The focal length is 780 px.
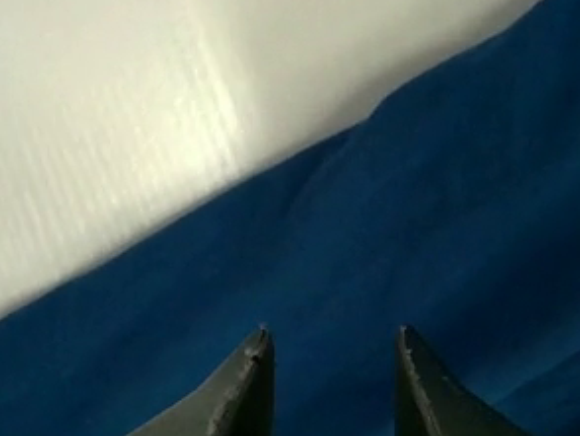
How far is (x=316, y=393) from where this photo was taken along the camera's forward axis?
0.222 meters

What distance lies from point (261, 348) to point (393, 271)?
0.086 m

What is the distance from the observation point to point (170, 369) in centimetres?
22.8

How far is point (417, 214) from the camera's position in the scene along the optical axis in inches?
8.06

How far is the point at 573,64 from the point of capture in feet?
0.618

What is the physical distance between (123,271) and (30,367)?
0.044 m

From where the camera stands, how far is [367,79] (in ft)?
0.684

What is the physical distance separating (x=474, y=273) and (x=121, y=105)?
107 mm

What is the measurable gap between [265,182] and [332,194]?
0.020 meters

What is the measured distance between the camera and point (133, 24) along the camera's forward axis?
0.211 m

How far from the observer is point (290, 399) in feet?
0.732

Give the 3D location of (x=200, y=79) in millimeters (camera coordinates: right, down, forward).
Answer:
(-24, -37, 213)

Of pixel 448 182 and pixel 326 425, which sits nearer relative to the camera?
pixel 448 182

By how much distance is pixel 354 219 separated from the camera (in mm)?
206

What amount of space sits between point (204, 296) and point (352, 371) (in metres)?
0.047

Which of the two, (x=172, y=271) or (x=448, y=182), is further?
(x=172, y=271)

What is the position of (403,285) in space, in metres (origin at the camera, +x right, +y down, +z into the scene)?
(0.031, 0.018, 0.211)

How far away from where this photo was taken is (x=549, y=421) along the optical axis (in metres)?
0.217

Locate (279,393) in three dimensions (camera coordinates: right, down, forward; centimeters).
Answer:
(-0.3, 5.1, 22.3)
